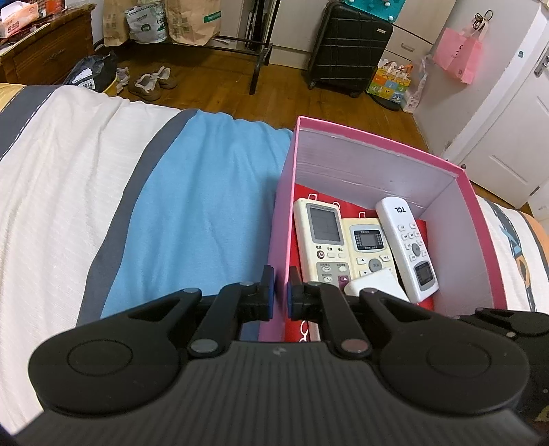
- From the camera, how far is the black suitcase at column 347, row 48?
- Approximately 111.9 cm
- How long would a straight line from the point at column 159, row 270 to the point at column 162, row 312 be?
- Approximately 16.7 cm
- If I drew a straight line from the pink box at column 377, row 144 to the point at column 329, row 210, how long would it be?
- Approximately 8.3 cm
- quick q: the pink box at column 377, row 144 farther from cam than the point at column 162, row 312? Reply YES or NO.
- YES
